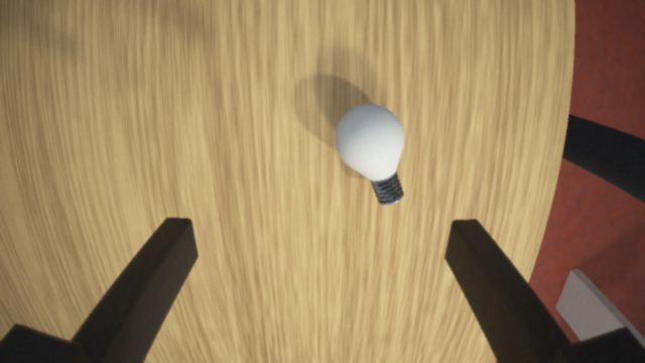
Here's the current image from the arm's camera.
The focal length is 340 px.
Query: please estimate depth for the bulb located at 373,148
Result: Around 16.8 cm.
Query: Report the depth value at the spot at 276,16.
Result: Around 18.0 cm.
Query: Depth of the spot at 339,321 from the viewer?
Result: Around 25.7 cm.
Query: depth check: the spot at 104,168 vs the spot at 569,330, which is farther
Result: The spot at 569,330.
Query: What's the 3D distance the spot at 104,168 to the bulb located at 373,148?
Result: Around 19.2 cm.
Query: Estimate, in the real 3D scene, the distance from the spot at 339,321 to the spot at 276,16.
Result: Around 22.7 cm.
